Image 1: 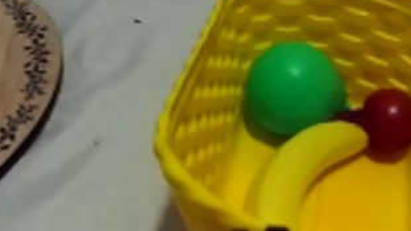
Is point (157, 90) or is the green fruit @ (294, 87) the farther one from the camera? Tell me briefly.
Point (157, 90) is the farther one.
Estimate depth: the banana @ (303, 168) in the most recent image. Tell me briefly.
Maybe 12.1 in.
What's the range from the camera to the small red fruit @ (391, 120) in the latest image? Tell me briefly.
I'd say 13.2 in.
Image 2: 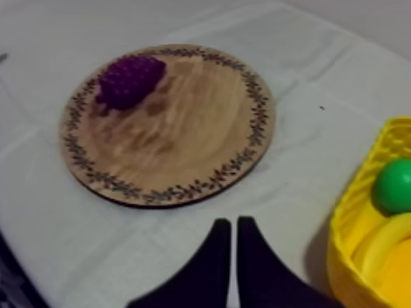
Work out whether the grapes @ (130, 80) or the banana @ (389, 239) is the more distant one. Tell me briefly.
That would be the grapes.
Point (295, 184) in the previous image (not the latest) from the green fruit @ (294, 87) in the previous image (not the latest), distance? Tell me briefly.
Around 2.6 in, point to point.
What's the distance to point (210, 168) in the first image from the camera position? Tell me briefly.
That's 12.0 in.
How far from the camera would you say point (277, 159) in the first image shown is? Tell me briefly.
Depth: 12.2 in.
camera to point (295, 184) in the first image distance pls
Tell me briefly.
It's about 11.9 in away.
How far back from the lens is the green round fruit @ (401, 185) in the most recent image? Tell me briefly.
The depth is 12.9 in.
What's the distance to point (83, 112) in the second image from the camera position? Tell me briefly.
Looks like 18.6 in.
